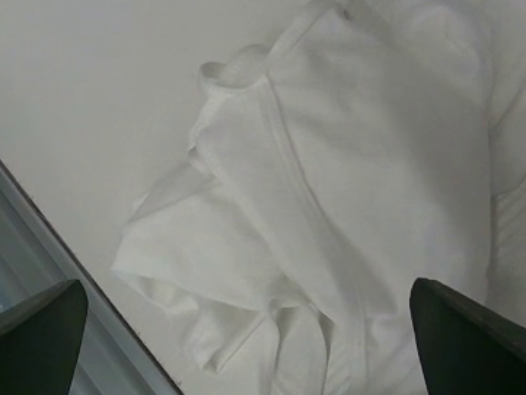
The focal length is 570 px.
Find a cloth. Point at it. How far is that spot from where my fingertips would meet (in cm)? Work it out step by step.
Where the fingertips would meet: pixel (245, 296), depth ~ 14.9 cm
Cloth: pixel (338, 178), depth ~ 23.2 cm
Ahead = object depth - fingertip depth = 23.2 - 14.9 = 8.3 cm
Right of the fingertips ~ 3.7 cm
Down from the fingertips ~ -3.8 cm
Straight-line distance = sqrt(ahead**2 + right**2 + down**2) = sqrt(8.3**2 + 3.7**2 + (-3.8)**2) = 9.8 cm
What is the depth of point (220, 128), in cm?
25.0
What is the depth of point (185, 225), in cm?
27.4
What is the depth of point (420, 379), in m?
0.24
